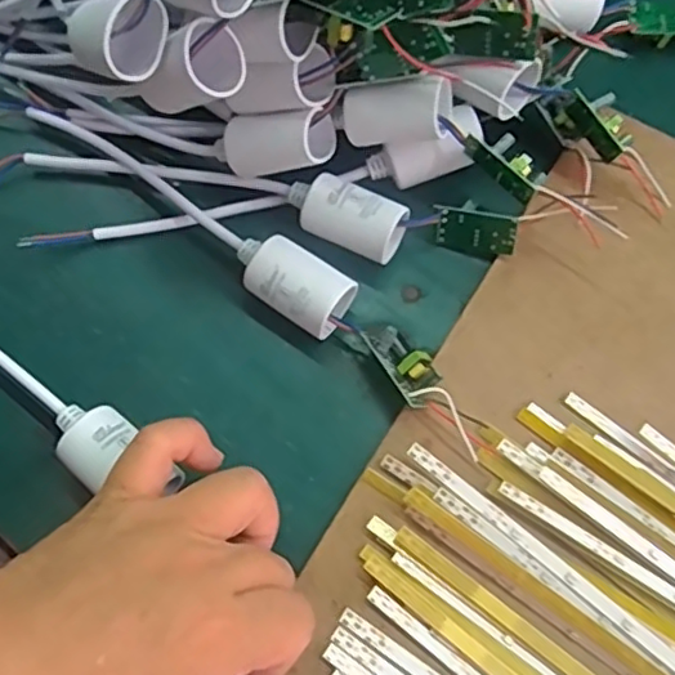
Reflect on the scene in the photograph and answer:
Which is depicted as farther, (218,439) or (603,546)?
(218,439)

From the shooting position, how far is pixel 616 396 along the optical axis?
308mm

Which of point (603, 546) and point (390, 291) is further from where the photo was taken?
point (390, 291)

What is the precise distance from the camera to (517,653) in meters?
0.268

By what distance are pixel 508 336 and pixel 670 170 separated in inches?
4.83

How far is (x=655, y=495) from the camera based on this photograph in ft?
0.952

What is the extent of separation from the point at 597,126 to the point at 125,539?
263 mm

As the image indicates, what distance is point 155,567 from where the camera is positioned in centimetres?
22.6

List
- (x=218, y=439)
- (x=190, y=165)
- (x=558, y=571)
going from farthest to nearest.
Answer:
(x=190, y=165)
(x=218, y=439)
(x=558, y=571)

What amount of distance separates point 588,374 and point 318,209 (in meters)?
0.137

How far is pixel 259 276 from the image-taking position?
30.6cm

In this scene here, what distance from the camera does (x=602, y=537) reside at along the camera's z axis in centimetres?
27.9

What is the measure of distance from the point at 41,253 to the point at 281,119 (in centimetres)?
12.8

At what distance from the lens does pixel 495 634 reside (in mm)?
270

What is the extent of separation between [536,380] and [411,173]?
110mm

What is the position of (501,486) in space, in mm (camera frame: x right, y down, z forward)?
(66, 60, 288)

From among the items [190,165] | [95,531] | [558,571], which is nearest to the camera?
[95,531]

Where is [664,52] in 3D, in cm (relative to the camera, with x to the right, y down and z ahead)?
(17.1, -15.0, 37.7)

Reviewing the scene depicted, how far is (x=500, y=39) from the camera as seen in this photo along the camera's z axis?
299 millimetres

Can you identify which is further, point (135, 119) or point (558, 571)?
point (135, 119)

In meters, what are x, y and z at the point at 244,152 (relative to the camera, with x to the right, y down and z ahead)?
(-0.042, -0.083, 0.325)

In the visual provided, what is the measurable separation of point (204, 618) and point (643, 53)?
1.130ft

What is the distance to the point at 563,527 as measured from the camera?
0.281 meters
